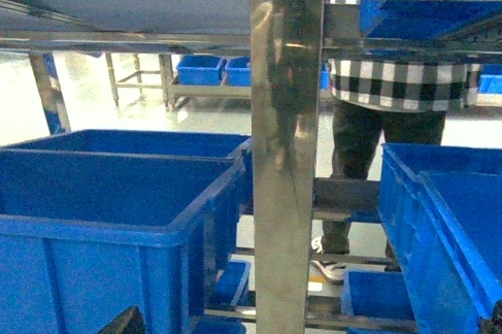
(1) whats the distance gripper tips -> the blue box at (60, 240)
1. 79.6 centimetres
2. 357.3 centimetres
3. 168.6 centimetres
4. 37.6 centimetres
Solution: 4. 37.6 centimetres
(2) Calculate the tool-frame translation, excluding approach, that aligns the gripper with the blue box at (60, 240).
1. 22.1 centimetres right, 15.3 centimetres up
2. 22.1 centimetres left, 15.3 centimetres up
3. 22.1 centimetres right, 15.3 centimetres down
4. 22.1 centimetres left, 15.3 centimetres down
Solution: 4. 22.1 centimetres left, 15.3 centimetres down
